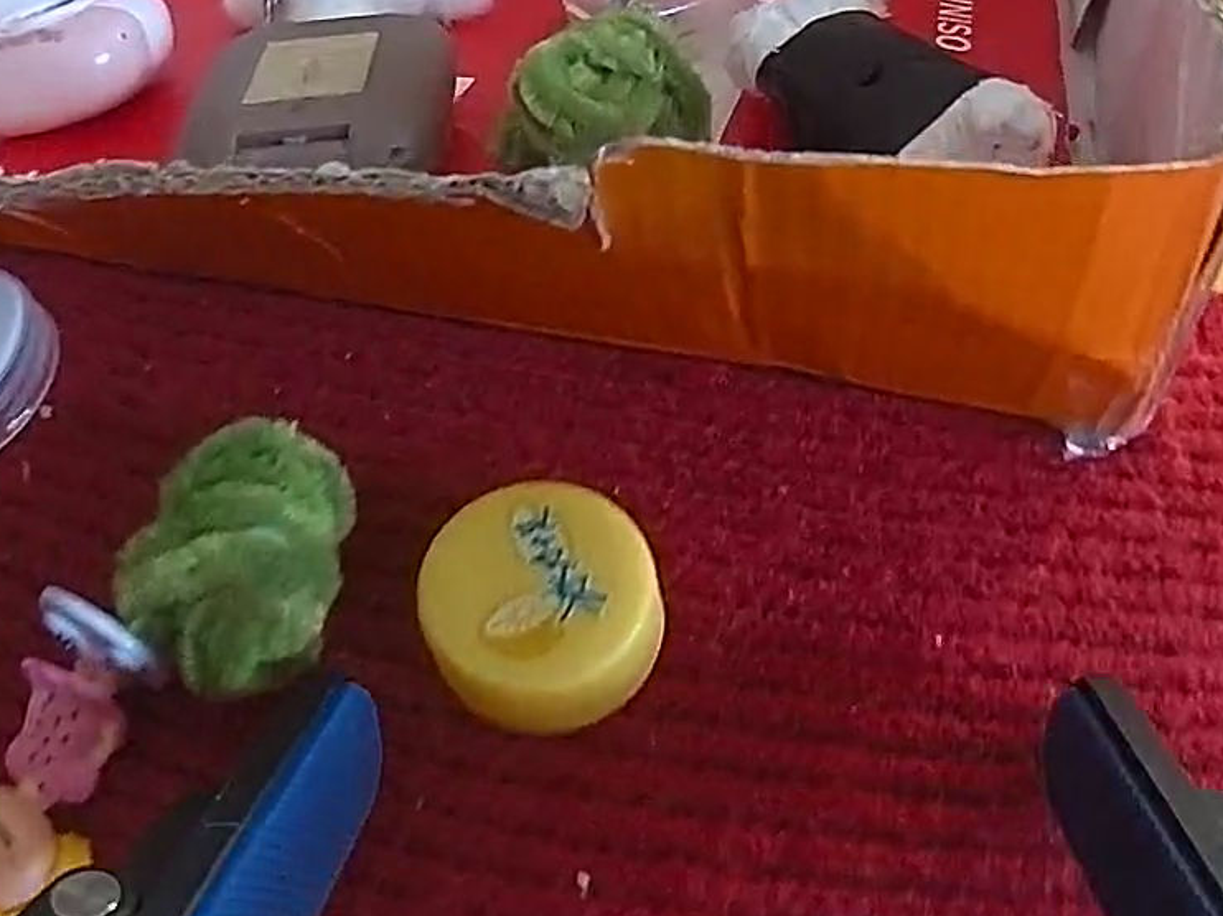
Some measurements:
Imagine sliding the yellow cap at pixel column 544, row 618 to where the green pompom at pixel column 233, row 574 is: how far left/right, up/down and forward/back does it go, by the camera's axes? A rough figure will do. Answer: left 35 mm, up 5 mm, back 10 mm
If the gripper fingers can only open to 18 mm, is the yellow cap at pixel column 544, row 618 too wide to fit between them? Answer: yes
